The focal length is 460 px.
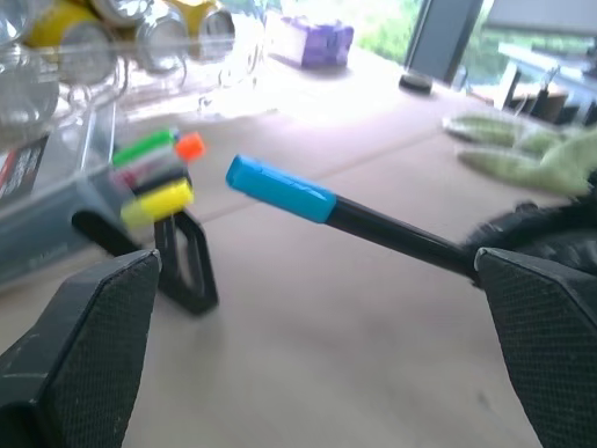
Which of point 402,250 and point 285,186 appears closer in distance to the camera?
point 285,186

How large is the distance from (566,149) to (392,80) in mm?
314

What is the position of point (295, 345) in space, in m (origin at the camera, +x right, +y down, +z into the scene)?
(-0.002, 0.064, 0.237)

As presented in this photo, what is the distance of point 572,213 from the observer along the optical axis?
20.1cm

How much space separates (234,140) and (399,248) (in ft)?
1.006

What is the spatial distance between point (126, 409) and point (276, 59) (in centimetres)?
69.0

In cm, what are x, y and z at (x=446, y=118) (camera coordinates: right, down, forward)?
(19.1, -13.6, 60.2)

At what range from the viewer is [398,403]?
21.9cm

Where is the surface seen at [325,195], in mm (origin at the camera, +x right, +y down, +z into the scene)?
(8, -9, 146)

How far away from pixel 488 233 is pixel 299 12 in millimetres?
569

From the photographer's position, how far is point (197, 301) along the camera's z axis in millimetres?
241

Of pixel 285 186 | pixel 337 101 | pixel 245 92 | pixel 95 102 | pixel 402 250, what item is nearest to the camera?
pixel 285 186

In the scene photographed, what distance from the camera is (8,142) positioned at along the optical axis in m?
0.319

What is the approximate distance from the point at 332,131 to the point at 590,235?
1.127 feet

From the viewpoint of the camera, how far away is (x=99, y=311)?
0.226 ft

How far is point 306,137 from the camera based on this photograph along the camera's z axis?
1.576 feet

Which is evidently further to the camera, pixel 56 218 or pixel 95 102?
pixel 95 102

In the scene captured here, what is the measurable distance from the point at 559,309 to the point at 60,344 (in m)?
0.077

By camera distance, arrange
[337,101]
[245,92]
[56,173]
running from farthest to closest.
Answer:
[337,101], [245,92], [56,173]

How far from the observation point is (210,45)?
1.372 feet

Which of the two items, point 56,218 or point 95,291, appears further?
point 56,218

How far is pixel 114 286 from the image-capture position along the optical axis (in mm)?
75

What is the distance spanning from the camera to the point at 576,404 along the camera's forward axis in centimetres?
7.0
